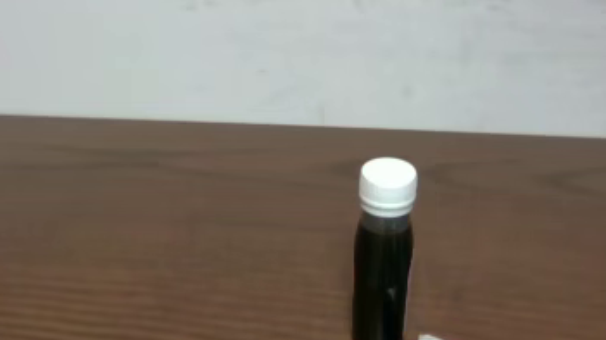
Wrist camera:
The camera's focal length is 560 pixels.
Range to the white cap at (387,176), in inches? It's 11.3 in away.
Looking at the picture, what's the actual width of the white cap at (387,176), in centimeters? 2.8 cm or so.
